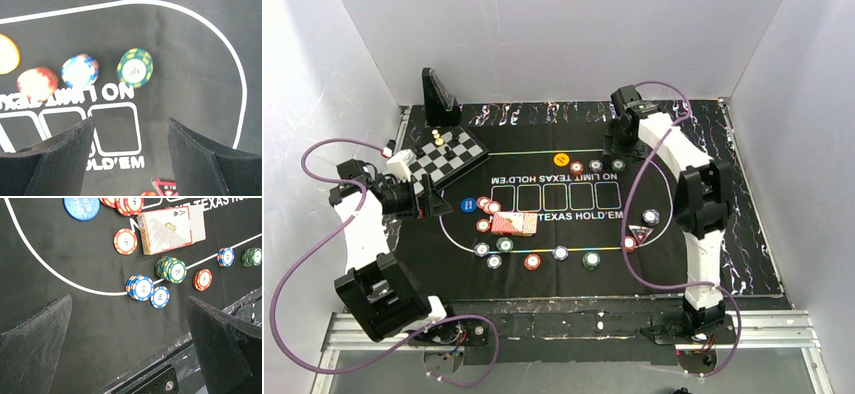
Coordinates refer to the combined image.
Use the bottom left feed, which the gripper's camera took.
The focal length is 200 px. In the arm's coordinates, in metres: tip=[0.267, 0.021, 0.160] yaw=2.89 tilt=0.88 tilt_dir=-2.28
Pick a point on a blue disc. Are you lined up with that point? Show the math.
Blue disc: at (80, 201)
Spot straight below the gripper: (79, 278)
Offset right in the picture: about 0.001 m
Offset up in the picture: about 0.107 m
Picture right, in the arm's axes = (cos(yaw), sin(yaw)) = (cos(2.89), sin(2.89)) = (-0.969, 0.249)
Picture up, in the arm's axes = (-sin(yaw), cos(yaw)) = (-0.249, -0.969)
Move = offset right * picture right + offset up * picture up = 0.001 * (-0.969, 0.249) + 0.107 * (-0.249, -0.969) = (-0.028, -0.103) m
Target = tip + move = (0.267, 0.021) + (-0.028, -0.103) = (0.239, -0.082) m
Length of the move = sqrt((-0.028)^2 + (-0.103)^2) = 0.107 m
Lined up (within 0.02 m)? 0.107 >= 0.02, so no
